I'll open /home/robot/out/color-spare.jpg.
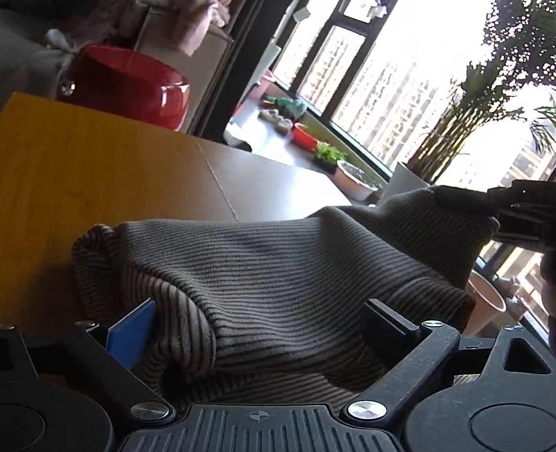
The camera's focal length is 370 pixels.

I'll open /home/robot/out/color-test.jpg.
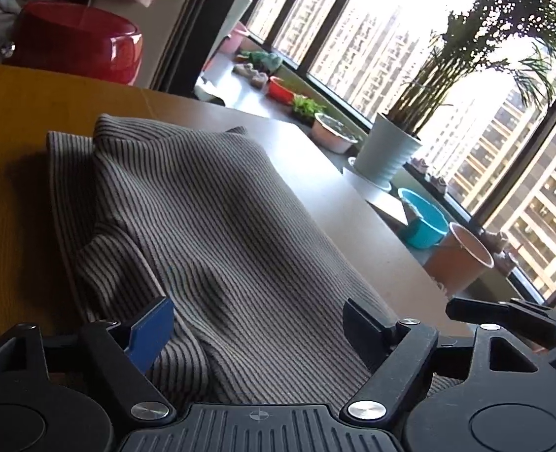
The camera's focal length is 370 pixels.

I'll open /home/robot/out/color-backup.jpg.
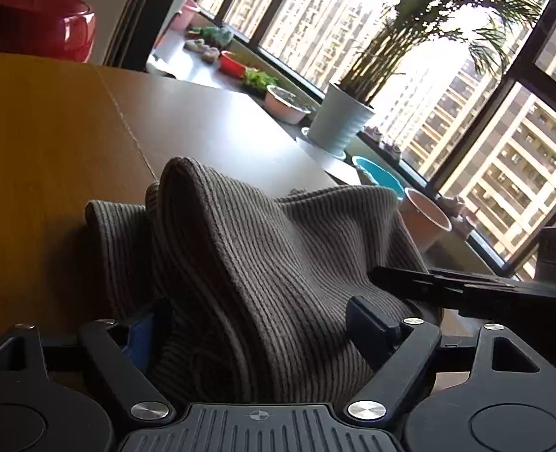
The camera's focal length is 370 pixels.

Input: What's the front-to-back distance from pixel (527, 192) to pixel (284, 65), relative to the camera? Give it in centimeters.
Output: 105 cm
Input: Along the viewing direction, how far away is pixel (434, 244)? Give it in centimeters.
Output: 195 cm
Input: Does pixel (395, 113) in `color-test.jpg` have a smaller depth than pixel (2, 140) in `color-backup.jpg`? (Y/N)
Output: N
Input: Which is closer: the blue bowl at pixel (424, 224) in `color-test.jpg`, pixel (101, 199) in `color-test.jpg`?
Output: pixel (101, 199) in `color-test.jpg`
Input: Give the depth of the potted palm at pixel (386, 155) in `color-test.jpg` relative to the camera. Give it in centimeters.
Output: 201 cm
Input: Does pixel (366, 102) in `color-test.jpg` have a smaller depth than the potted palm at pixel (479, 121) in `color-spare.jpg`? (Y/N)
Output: N
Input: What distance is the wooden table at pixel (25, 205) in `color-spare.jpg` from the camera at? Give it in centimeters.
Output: 24 cm
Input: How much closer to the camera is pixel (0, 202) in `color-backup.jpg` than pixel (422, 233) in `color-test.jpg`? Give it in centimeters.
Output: 156 cm
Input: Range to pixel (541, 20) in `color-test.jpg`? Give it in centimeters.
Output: 139 cm
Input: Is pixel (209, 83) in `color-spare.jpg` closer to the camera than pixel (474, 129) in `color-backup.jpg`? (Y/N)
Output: Y
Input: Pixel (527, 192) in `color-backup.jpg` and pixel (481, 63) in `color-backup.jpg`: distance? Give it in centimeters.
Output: 78 cm
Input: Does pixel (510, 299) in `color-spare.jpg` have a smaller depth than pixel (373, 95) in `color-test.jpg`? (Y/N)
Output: Y
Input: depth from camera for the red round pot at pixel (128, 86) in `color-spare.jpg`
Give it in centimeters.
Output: 55 cm
